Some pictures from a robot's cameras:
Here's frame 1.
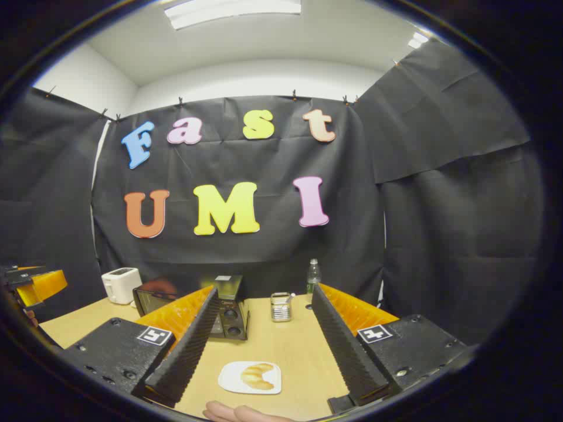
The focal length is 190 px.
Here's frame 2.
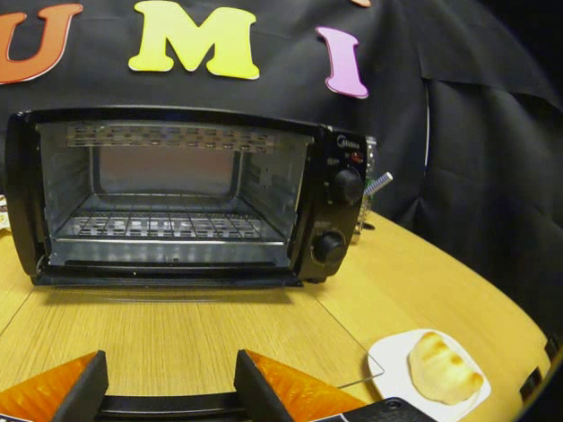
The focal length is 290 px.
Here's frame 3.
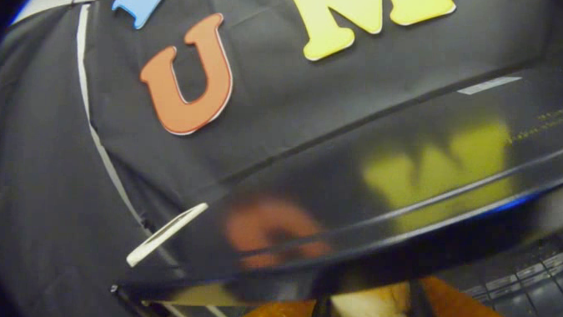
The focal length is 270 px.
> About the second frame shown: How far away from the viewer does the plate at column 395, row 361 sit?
It's 19.9 centimetres away.
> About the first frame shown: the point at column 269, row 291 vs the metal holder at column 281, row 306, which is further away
That's the point at column 269, row 291.
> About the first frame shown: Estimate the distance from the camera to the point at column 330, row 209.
101.7 centimetres, roughly.
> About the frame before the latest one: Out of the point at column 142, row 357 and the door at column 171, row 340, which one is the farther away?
It's the door at column 171, row 340.
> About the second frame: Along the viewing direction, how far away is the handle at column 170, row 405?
I'd estimate 10.6 centimetres.
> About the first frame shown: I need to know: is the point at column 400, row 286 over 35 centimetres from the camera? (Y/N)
Y.
